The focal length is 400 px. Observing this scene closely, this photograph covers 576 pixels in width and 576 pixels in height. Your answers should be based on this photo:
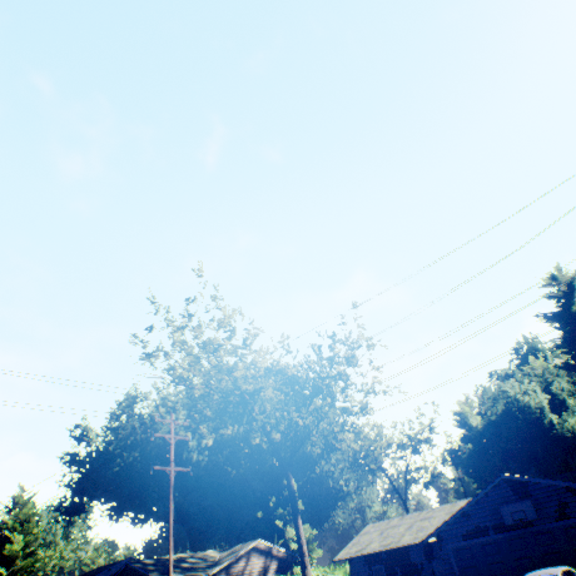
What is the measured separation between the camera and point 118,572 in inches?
1374

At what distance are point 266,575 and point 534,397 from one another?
37.8 meters

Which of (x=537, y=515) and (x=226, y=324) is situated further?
(x=226, y=324)

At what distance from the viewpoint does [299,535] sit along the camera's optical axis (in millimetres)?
30620

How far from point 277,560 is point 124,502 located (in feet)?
101

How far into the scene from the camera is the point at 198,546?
64881mm

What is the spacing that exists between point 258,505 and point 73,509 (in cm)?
3090

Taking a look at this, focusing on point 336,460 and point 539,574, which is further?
point 336,460

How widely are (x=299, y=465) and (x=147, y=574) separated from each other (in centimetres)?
3459

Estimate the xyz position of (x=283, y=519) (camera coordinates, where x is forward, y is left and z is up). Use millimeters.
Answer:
(55976, 475, -34314)

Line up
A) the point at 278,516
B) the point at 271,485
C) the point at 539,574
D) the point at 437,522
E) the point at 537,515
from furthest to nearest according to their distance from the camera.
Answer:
the point at 271,485 > the point at 278,516 > the point at 437,522 > the point at 537,515 > the point at 539,574

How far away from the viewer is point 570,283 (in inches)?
1467

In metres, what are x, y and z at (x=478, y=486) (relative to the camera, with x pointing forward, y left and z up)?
(57.19, -29.77, -31.19)

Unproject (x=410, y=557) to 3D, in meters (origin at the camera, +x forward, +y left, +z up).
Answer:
(26.40, -8.82, -19.57)

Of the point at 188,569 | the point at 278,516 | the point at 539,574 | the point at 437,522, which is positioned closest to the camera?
the point at 539,574

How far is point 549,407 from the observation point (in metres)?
50.3

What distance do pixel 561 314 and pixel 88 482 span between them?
74.2 m

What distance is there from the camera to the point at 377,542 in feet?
93.4

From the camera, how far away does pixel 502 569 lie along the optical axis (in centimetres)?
1877

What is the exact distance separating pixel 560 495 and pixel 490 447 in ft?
125

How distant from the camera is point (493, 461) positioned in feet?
165

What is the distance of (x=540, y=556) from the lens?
58.9ft

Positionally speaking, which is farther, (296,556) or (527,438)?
(527,438)
